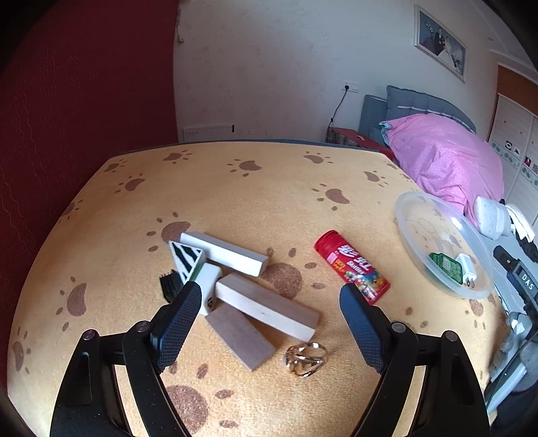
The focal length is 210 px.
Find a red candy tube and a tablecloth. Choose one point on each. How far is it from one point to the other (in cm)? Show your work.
Red candy tube: pixel (353, 267), depth: about 18.6 cm
Tablecloth: pixel (269, 188), depth: about 31.5 cm
Offset across the image: about 12.8 cm
Depth offset = 31.5 - 18.6 = 12.9 cm
Distance = sqrt(offset across the image^2 + depth offset^2) = sqrt(12.8^2 + 12.9^2) = 18.2 cm
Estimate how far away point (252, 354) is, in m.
0.135
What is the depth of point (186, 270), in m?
0.166
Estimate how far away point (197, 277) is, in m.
0.163
